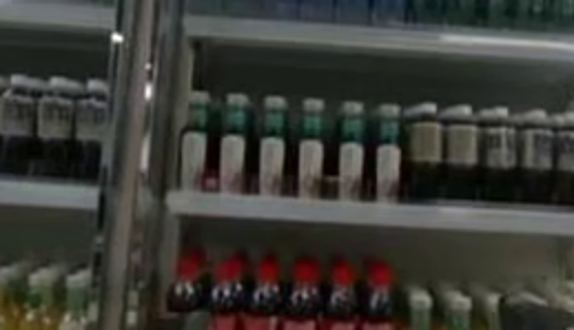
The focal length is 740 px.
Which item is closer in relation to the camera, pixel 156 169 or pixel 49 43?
pixel 156 169

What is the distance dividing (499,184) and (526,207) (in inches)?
2.61

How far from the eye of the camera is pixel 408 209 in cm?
132.3

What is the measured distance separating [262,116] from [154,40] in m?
0.252

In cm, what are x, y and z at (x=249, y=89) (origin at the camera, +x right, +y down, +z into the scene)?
(-8.1, -16.8, 165.2)

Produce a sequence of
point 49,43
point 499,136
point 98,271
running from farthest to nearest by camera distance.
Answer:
1. point 49,43
2. point 499,136
3. point 98,271

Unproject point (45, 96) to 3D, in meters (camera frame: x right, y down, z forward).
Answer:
(-0.440, -0.126, 1.381)

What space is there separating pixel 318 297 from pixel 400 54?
49.1 centimetres

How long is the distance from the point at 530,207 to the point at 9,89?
993 mm

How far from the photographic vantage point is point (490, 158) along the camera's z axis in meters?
1.369

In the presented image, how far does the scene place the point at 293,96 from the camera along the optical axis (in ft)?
5.466

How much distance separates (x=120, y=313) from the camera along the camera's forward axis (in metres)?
1.211

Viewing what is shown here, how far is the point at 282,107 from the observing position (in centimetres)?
138.4

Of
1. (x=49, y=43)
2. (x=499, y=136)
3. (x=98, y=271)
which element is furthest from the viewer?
(x=49, y=43)

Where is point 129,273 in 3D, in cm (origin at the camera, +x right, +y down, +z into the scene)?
(-25.4, 17.7, 122.2)

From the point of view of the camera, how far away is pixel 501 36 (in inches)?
54.11

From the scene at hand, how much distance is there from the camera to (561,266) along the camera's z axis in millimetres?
1663

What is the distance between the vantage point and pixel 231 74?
1622 millimetres

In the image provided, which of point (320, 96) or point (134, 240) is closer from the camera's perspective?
point (134, 240)

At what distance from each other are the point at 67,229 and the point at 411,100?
0.814m

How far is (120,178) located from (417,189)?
54.0 centimetres

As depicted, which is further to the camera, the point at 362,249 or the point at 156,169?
the point at 362,249

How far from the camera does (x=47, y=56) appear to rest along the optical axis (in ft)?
5.286
